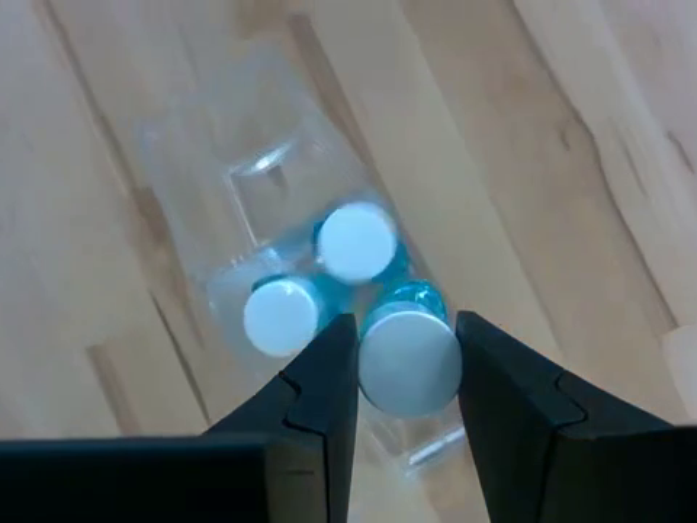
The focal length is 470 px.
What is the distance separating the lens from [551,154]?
0.228 metres

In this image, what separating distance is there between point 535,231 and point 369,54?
121 mm

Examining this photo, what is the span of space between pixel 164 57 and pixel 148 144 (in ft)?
0.149

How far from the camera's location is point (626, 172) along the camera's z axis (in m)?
0.225

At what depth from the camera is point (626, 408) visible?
0.206ft

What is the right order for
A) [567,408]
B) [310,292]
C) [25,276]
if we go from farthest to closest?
[25,276] > [310,292] > [567,408]

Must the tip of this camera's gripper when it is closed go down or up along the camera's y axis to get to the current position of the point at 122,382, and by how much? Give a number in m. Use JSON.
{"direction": "down", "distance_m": 0.044}

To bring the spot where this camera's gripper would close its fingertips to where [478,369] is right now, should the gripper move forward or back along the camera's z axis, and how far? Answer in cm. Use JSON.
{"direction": "back", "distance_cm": 2.3}

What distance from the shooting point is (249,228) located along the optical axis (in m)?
0.242

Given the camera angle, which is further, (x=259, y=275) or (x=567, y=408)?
(x=259, y=275)

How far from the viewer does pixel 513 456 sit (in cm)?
7.3

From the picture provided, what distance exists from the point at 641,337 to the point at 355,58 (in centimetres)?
19.8

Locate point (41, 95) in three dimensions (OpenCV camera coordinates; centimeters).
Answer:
(-15.9, -8.6, 25.0)

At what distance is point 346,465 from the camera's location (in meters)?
0.080

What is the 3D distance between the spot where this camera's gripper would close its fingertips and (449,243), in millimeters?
131

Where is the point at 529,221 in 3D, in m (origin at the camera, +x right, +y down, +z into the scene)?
(0.089, -0.020, 0.229)

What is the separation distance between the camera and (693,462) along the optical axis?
0.038m

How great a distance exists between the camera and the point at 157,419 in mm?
245

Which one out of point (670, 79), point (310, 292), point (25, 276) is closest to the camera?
point (310, 292)

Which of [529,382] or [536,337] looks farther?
[536,337]

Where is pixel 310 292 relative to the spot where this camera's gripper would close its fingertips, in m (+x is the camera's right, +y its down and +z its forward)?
(-0.028, -0.007, 0.050)

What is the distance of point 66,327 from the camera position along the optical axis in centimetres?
25.0

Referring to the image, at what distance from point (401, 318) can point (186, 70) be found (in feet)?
0.673

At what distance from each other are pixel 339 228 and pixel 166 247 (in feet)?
0.415

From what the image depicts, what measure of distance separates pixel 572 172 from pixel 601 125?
0.027m

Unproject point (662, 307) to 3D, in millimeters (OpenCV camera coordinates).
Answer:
(154, 22, 224)

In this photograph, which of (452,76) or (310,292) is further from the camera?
(452,76)
